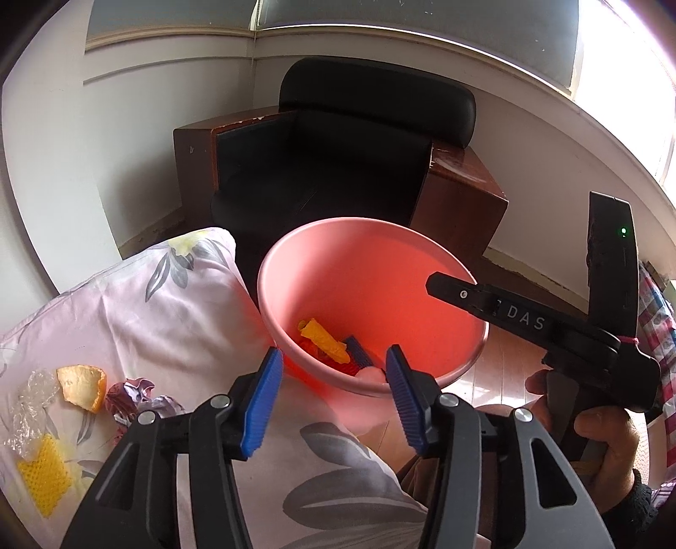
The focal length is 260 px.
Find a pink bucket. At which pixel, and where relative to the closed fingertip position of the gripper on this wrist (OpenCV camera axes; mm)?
(380, 275), offset (61, -51, 222)

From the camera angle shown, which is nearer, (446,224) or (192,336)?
(192,336)

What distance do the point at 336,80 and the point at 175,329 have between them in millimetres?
1059

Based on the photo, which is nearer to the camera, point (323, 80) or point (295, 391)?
point (295, 391)

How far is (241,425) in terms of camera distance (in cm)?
6.9

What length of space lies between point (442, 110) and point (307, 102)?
534 millimetres

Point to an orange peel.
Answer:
(83, 387)

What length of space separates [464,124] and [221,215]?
2.924 feet

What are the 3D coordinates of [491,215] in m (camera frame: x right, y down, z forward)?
(0.310, -0.143, 0.441)

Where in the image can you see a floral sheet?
[140,308]

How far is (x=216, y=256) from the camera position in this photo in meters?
0.274

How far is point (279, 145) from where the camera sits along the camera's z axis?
0.854m

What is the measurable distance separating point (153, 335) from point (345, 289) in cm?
25.8

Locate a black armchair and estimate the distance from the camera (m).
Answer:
(359, 161), 0.877 m

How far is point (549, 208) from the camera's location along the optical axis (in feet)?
2.966

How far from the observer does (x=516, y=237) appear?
1.102 metres

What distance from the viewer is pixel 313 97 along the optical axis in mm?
849

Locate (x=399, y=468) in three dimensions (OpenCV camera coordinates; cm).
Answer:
(16.3, 46.7, 53.9)

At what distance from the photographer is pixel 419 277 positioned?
321mm

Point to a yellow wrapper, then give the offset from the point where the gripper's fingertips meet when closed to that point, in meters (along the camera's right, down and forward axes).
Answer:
[323, 340], offset (-0.017, 0.040, 0.229)

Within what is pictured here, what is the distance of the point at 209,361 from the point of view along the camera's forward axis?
189 millimetres

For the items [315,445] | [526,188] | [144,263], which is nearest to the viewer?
[315,445]
